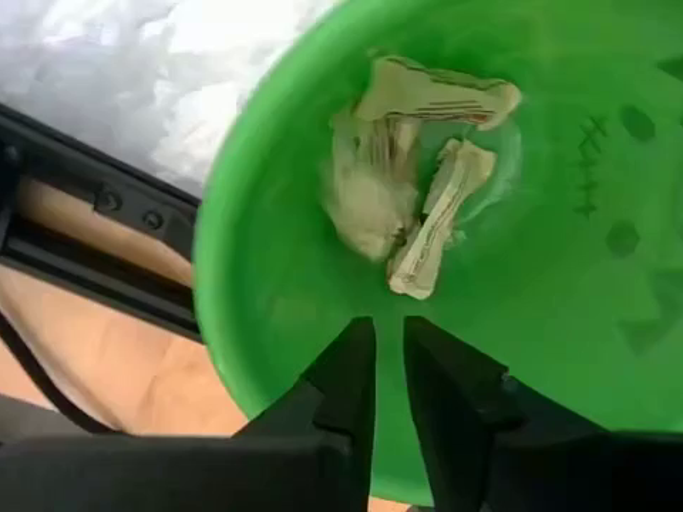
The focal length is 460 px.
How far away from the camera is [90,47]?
8.00 inches

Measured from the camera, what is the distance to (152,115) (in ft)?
0.717

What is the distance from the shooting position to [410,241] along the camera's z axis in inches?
7.14

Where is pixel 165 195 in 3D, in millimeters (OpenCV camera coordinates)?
(-87, -30, 228)

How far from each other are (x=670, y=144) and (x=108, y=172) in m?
0.223

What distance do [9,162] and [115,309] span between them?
86 mm

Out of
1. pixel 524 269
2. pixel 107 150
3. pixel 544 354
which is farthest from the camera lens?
pixel 107 150

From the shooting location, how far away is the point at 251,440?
3.5 cm

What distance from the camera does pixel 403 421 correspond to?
147 millimetres

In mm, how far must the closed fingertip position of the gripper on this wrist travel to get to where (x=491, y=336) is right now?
82

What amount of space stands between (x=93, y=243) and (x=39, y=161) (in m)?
0.049

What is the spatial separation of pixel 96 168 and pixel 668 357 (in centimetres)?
23.9

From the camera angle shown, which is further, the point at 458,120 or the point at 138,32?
the point at 138,32

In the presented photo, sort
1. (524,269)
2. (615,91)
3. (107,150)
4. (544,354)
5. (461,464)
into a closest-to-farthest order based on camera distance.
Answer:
1. (461,464)
2. (615,91)
3. (544,354)
4. (524,269)
5. (107,150)

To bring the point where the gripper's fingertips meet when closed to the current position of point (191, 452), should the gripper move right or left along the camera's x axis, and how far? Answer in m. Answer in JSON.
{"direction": "left", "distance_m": 0.022}

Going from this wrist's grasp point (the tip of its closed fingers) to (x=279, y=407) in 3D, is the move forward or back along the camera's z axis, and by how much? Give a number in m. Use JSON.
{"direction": "back", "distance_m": 0.046}

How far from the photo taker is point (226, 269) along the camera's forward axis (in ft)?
0.347

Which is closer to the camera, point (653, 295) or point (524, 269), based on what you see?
point (653, 295)

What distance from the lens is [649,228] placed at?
150 mm

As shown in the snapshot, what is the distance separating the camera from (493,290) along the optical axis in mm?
189

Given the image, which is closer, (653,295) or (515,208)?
(653,295)

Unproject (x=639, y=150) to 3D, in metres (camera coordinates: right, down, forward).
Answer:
(0.096, -0.034, 0.148)

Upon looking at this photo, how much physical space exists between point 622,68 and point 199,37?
0.167m

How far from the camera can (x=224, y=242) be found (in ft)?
0.331

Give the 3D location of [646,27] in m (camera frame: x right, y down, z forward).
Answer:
(0.076, -0.057, 0.114)

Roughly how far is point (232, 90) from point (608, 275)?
0.176 m

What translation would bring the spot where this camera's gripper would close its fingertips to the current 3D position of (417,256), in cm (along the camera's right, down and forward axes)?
(1.9, -2.0, 7.2)
